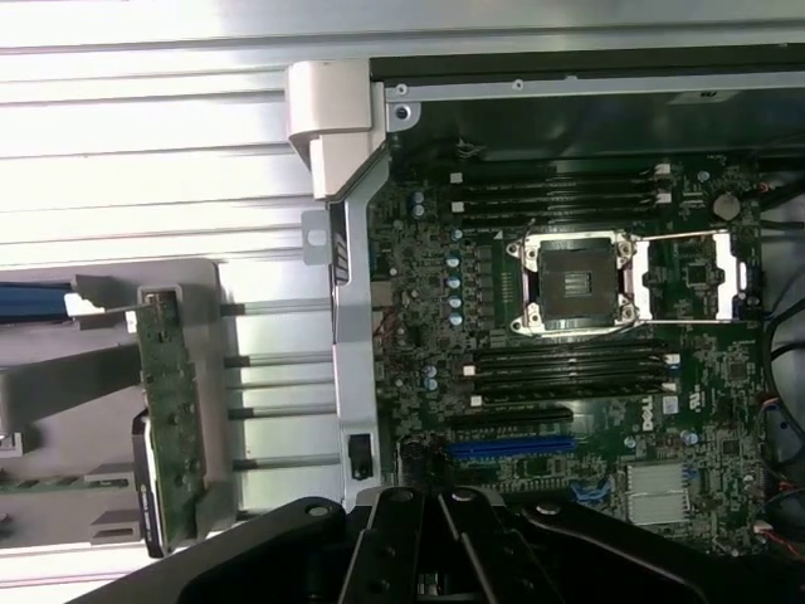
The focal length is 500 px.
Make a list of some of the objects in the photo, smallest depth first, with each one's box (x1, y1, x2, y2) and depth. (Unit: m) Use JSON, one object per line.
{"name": "green circuit board", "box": [136, 291, 205, 551], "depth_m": 0.313}
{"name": "black cable", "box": [763, 298, 805, 396], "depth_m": 0.337}
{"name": "black RAM slot", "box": [483, 381, 664, 408], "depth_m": 0.355}
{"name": "black RAM slot", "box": [460, 204, 654, 221], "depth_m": 0.355}
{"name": "blue expansion slot", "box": [448, 435, 576, 459], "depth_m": 0.362}
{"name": "black RAM slot", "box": [447, 406, 574, 429], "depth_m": 0.362}
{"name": "green circuit board", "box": [369, 155, 763, 554], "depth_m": 0.367}
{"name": "black cable", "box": [760, 177, 805, 211], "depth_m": 0.375}

